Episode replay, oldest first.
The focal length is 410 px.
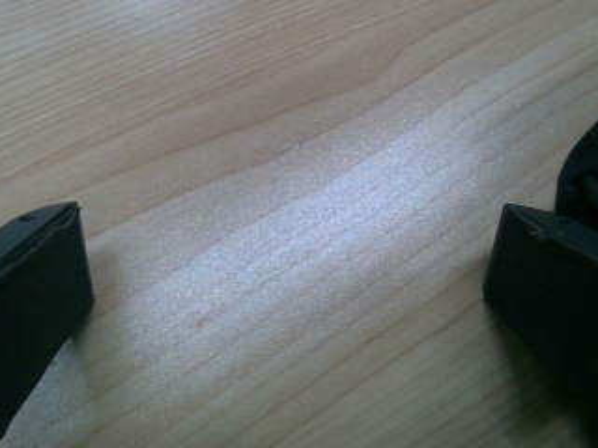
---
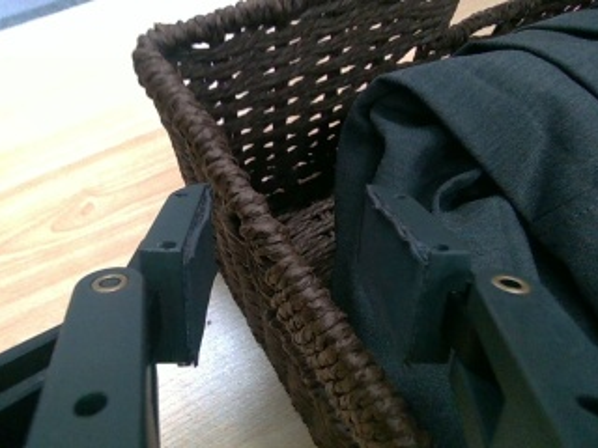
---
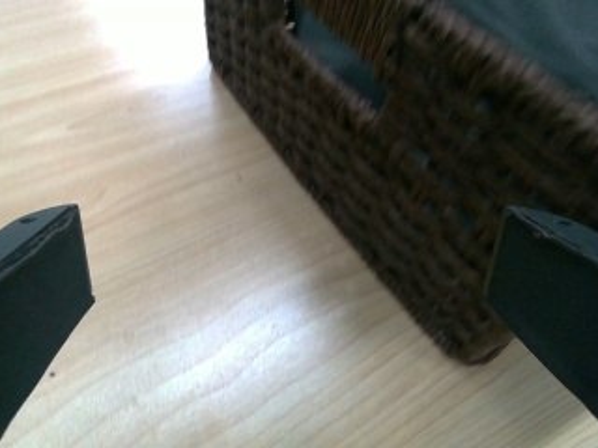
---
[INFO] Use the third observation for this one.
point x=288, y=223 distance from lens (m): 0.223
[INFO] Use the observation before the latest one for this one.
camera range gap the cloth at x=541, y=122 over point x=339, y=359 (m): 0.066
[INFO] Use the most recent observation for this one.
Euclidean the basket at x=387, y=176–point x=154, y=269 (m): 0.121
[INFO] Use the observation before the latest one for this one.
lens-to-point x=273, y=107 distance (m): 0.198
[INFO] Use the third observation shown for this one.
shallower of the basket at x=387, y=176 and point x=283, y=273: basket at x=387, y=176
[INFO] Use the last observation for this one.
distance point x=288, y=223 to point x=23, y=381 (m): 0.166
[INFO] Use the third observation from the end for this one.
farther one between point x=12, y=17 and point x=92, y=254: point x=12, y=17
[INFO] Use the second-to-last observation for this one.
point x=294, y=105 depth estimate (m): 0.204
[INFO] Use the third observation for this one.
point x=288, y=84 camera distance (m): 0.211
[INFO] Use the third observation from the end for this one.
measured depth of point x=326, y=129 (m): 0.116
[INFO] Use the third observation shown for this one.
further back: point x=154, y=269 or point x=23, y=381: point x=154, y=269
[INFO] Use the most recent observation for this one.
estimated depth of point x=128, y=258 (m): 0.201
